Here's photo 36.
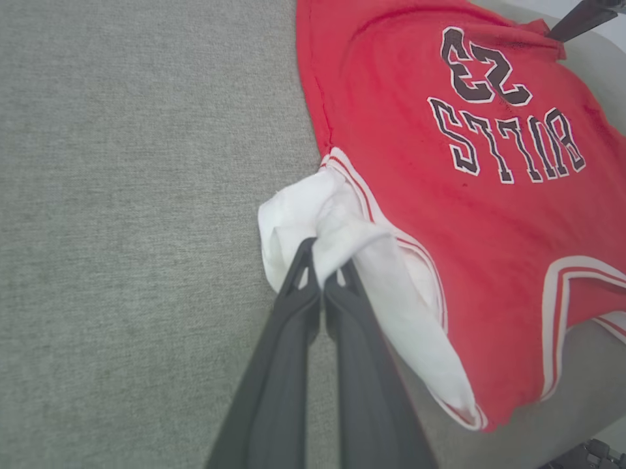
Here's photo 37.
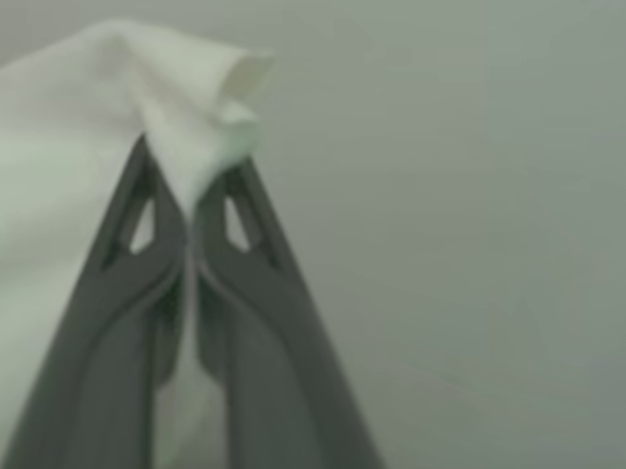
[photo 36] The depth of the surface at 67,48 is 0.187 meters.
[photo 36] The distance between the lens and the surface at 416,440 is 0.051 meters.
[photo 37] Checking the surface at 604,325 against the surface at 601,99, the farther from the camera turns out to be the surface at 604,325.
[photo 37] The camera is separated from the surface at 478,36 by 0.291 meters.
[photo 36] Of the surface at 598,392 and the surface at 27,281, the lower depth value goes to the surface at 27,281.
